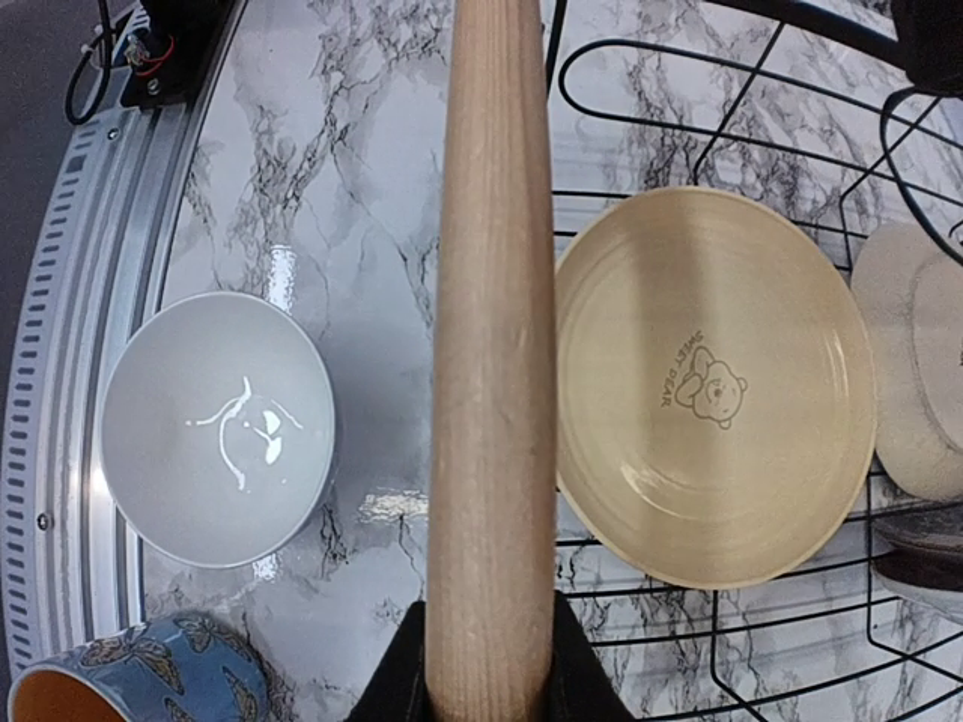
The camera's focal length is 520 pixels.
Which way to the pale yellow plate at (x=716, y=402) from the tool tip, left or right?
right
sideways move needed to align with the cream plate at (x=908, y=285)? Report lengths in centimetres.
right 27.1
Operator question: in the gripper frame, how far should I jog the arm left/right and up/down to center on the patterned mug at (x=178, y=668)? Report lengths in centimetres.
left 12.6 and down 10.5
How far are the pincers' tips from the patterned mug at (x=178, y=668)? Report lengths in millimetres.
166
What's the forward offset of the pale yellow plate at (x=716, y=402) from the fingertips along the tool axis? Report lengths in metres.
0.162
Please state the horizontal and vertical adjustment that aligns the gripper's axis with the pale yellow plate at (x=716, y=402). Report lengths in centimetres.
right 13.4 and down 5.2
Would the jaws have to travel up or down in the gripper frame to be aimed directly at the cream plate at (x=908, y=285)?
up
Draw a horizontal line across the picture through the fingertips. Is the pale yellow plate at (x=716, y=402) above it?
yes
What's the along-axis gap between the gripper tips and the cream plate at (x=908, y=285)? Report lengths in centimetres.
17.4
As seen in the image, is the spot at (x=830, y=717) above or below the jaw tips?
below
